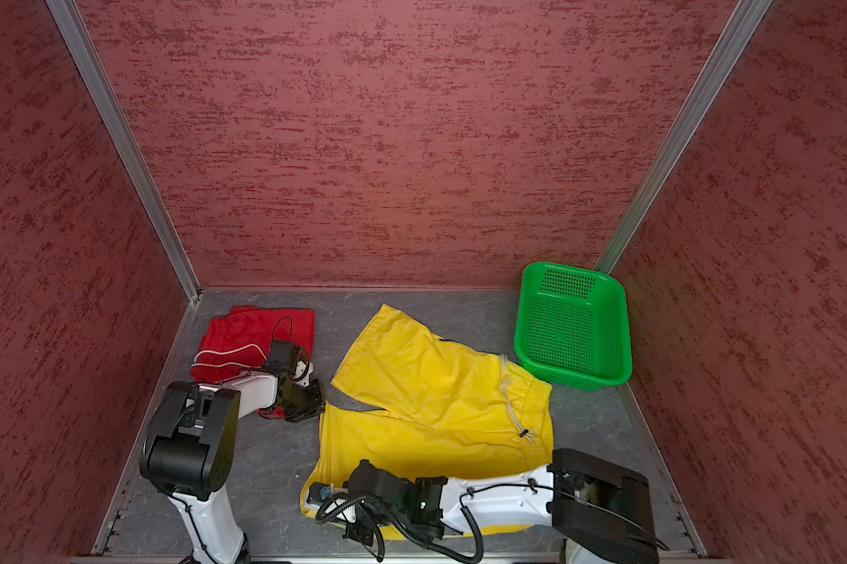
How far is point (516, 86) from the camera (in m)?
0.832
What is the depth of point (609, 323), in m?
1.112
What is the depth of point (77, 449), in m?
0.788
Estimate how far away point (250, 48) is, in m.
0.785
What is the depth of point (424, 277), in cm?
123.8
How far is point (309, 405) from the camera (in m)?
0.889
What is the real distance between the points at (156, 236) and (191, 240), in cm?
8.7
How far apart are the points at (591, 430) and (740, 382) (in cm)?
29.6
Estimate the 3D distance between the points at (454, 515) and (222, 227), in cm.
90.8
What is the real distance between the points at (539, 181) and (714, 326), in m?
0.479
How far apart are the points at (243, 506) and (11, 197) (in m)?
0.670
